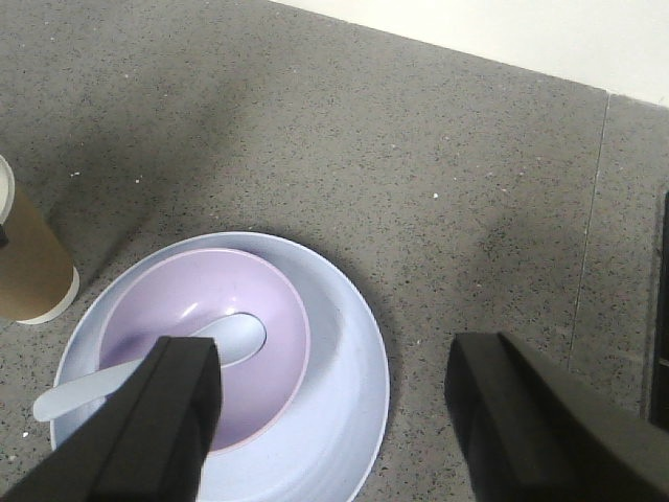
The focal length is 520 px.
**Question:** From the viewpoint of this shot, is the surface at x=360, y=60 under 10 inches away? Return a boolean.
**Answer:** false

**Question:** From the viewpoint of this shot, is the surface at x=450, y=46 under 12 inches away? Return a boolean.
**Answer:** false

**Question:** From the viewpoint of this shot, is the surface at x=568, y=153 under 37 inches away? Return a boolean.
**Answer:** true

**Question:** From the viewpoint of this shot, is the surface at x=511, y=214 under 36 inches away? Return a boolean.
**Answer:** true

**Question:** From the viewpoint of this shot, is the surface at x=450, y=221 under 9 inches away? Return a boolean.
**Answer:** false

**Question:** From the viewpoint of this shot, is the surface at x=157, y=417 under 1.5 inches away? Return a boolean.
**Answer:** false

